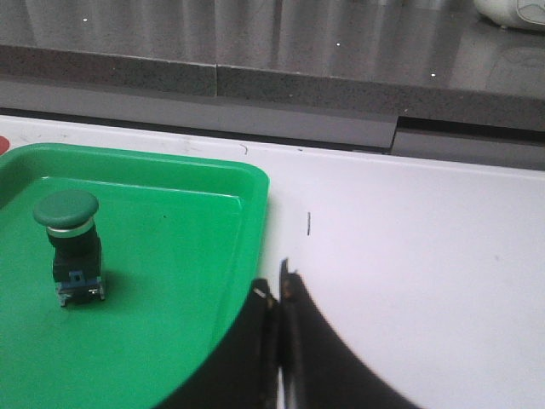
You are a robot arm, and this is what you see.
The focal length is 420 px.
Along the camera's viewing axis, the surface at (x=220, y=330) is 26 cm out.
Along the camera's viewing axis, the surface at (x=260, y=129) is 54 cm out.
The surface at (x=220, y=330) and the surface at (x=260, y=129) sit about 33 cm from each other.
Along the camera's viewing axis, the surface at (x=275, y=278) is 34 cm out.
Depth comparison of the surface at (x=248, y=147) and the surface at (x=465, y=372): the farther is the surface at (x=248, y=147).
